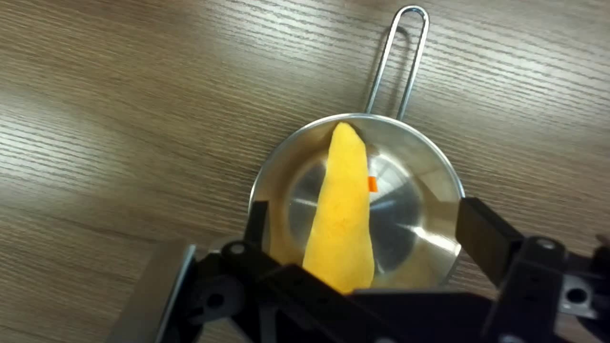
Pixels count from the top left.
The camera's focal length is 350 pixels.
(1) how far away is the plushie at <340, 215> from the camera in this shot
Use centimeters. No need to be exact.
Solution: Close to 19 cm.
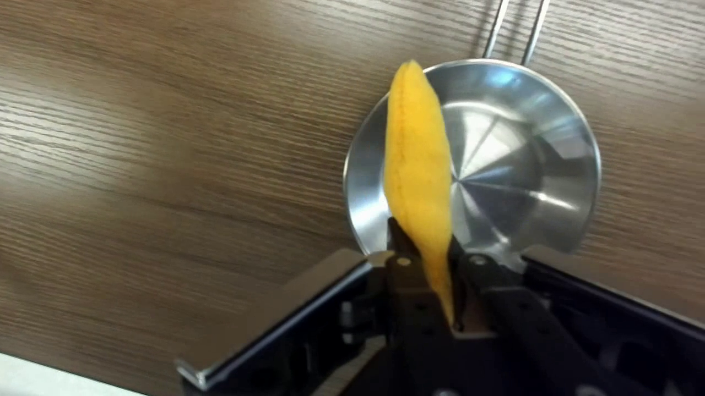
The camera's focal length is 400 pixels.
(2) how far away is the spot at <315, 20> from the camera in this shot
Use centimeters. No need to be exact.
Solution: Close to 24 cm.
